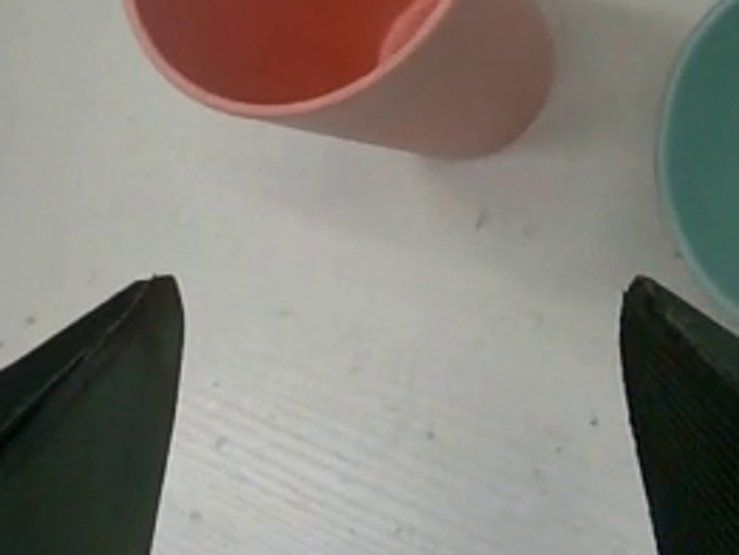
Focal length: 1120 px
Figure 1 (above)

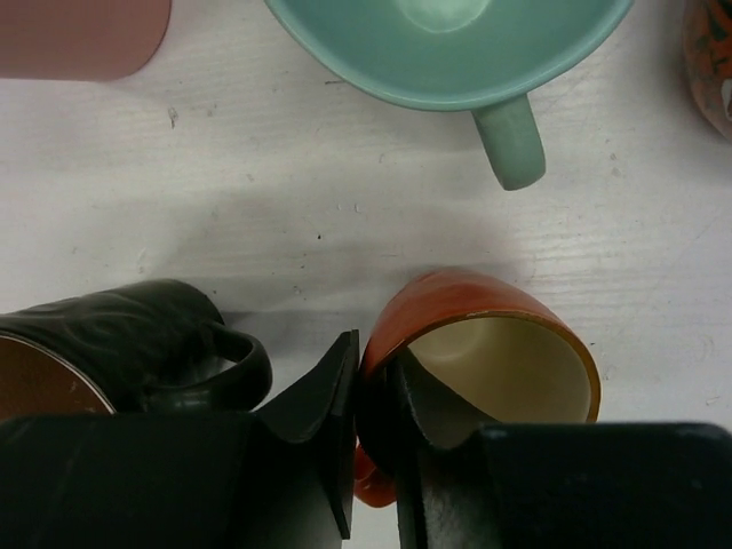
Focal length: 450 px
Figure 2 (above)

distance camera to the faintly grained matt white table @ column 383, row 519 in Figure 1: 35.2 cm
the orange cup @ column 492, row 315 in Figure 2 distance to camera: 11.3 cm
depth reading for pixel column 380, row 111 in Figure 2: 15.6 cm
